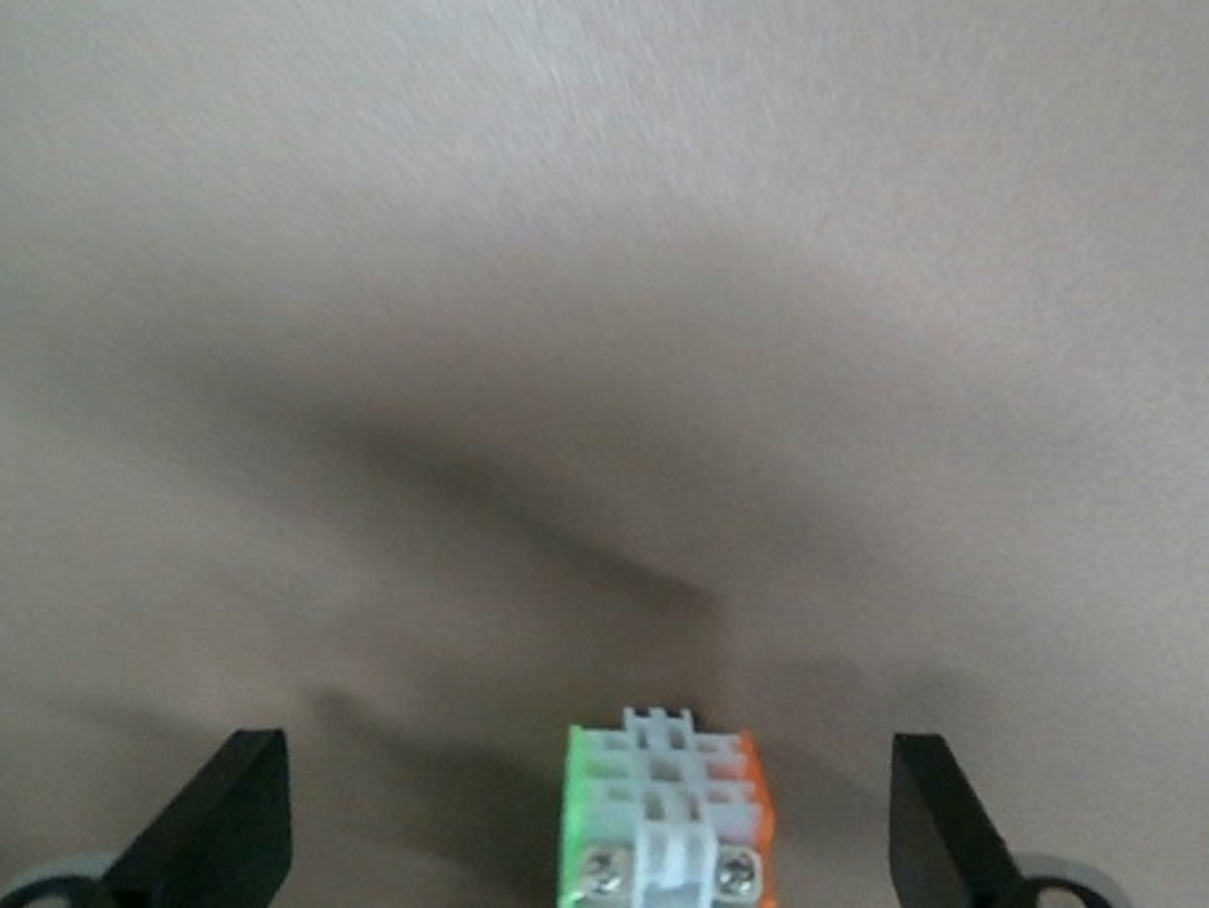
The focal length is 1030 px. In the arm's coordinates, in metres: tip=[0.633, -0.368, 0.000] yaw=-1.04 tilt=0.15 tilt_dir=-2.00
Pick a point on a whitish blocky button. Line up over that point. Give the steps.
Whitish blocky button: at (666, 877)
Going straight down, the gripper lands at: (593, 757)
Error right in the image ≈ 0.009 m
Error up in the image ≈ -0.008 m
Image right, in the arm's axes = (cos(yaw), sin(yaw)) = (cos(-1.04), sin(-1.04)) = (0.506, -0.862)
Image up, in the arm's axes = (-sin(yaw), cos(yaw)) = (0.862, 0.506)
Move = error right * image right + error up * image up = 0.009 * (0.506, -0.862) + (-0.008) * (0.862, 0.506) = (-0.002, -0.012) m
Target = tip + move = (0.633, -0.368) + (-0.002, -0.012) = (0.631, -0.380) m
Length of the move = sqrt((-0.002)^2 + (-0.012)^2) = 0.012 m
Lined up to begin with (within 0.02 m)? 0.012 < 0.02, so yes
